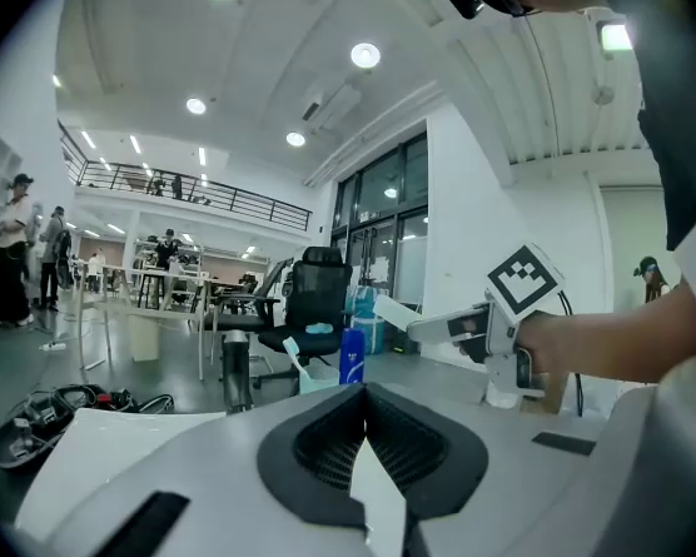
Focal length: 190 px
> What distance is point x=311, y=118 from the camera at?
About 3.94 meters from the camera.
> What distance is point x=296, y=195 from the camera at?
About 6.15 meters from the camera.
> What distance is point x=220, y=254 from the camera at?
About 6.50 meters from the camera.
> What distance is point x=329, y=144 from the camera at?
About 5.02 meters from the camera.
> What distance is point x=321, y=213 from the camera at?
About 5.92 meters from the camera.
> What distance is point x=453, y=283 from the camera at?
About 2.33 meters from the camera.
> depth of point x=352, y=174
Its depth is about 5.31 meters.
> Estimate how far point x=321, y=213 lies from point x=296, y=195 in the physical scene.
About 1.19 meters.
